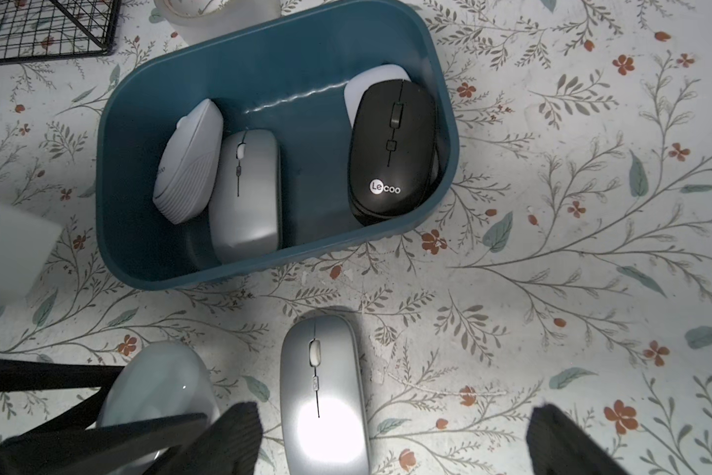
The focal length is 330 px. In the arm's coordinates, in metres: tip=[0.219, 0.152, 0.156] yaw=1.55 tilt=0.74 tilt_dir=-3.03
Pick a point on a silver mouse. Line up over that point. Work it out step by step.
Silver mouse: pixel (320, 378)
Where the gripper would land: (424, 367)
Gap right in the picture ≈ -0.068 m
Gap up in the picture ≈ -0.006 m
Picture right, in the arm's axes = (cos(yaw), sin(yaw)) = (cos(1.55), sin(1.55)) = (0.021, 1.000)
Picture up, in the arm's axes = (-sin(yaw), cos(yaw)) = (-1.000, 0.021)
Move = gap right · picture right + gap up · picture up = -0.068 · (0.021, 1.000) + (-0.006) · (-1.000, 0.021) = (0.005, -0.068) m
Goal = tip + move = (0.219, 0.152) + (0.005, -0.068) = (0.224, 0.084) m
Distance to move = √(0.005² + (-0.068)²) = 0.068 m
Lined up before the move (within 0.02 m)? 0.068 ≥ 0.02, so no
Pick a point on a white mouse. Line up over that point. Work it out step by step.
White mouse: pixel (192, 150)
Where the gripper would land: (424, 367)
Gap right in the picture ≈ -0.166 m
Gap up in the picture ≈ 0.141 m
Picture right, in the arm's axes = (cos(yaw), sin(yaw)) = (cos(1.55), sin(1.55)) = (0.021, 1.000)
Picture up, in the arm's axes = (-sin(yaw), cos(yaw)) = (-1.000, 0.021)
Move = gap right · picture right + gap up · picture up = -0.166 · (0.021, 1.000) + 0.141 · (-1.000, 0.021) = (-0.144, -0.163) m
Goal = tip + move = (0.219, 0.152) + (-0.144, -0.163) = (0.075, -0.011) m
Distance to move = √((-0.144)² + (-0.163)²) = 0.217 m
Lined up before the move (within 0.02 m)? 0.217 ≥ 0.02, so no
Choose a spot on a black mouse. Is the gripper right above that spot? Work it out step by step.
Black mouse: pixel (393, 128)
Where the gripper would land: (424, 367)
Gap right in the picture ≈ -0.016 m
Gap up in the picture ≈ 0.144 m
Picture right, in the arm's axes = (cos(yaw), sin(yaw)) = (cos(1.55), sin(1.55)) = (0.021, 1.000)
Picture up, in the arm's axes = (-sin(yaw), cos(yaw)) = (-1.000, 0.021)
Move = gap right · picture right + gap up · picture up = -0.016 · (0.021, 1.000) + 0.144 · (-1.000, 0.021) = (-0.144, -0.013) m
Goal = tip + move = (0.219, 0.152) + (-0.144, -0.013) = (0.075, 0.139) m
Distance to move = √((-0.144)² + (-0.013)²) = 0.145 m
Lined up (within 0.02 m)? 0.145 ≥ 0.02, so no
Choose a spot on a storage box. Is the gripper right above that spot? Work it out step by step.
Storage box: pixel (275, 72)
Where the gripper would land: (424, 367)
Gap right in the picture ≈ -0.119 m
Gap up in the picture ≈ 0.214 m
Picture right, in the arm's axes = (cos(yaw), sin(yaw)) = (cos(1.55), sin(1.55)) = (0.021, 1.000)
Picture up, in the arm's axes = (-sin(yaw), cos(yaw)) = (-1.000, 0.021)
Move = gap right · picture right + gap up · picture up = -0.119 · (0.021, 1.000) + 0.214 · (-1.000, 0.021) = (-0.216, -0.115) m
Goal = tip + move = (0.219, 0.152) + (-0.216, -0.115) = (0.003, 0.037) m
Distance to move = √((-0.216)² + (-0.115)²) = 0.245 m
Lined up (within 0.02 m)? 0.245 ≥ 0.02, so no
